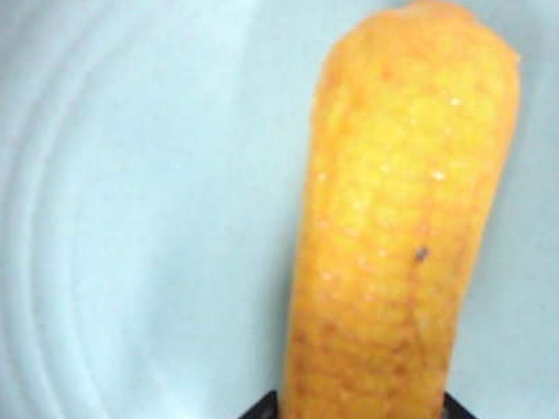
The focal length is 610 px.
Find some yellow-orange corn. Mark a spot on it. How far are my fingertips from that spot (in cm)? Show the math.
Where the fingertips would meet: at (354, 407), depth ≈ 13.4 cm
Yellow-orange corn: at (416, 103), depth ≈ 9.9 cm
Ahead = object depth − fingertip depth = 9.9 − 13.4 = -3.5 cm
Right of the fingertips ≈ 1.0 cm
Down from the fingertips ≈ -5.6 cm
Straight-line distance = √(ahead² + right² + down²) = √((-3.5)² + 1.0² + (-5.6)²) = 6.7 cm
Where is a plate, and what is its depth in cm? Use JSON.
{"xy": [108, 113], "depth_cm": 13.9}
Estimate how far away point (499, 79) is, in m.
0.104
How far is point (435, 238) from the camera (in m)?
0.101
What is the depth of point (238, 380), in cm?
14.7
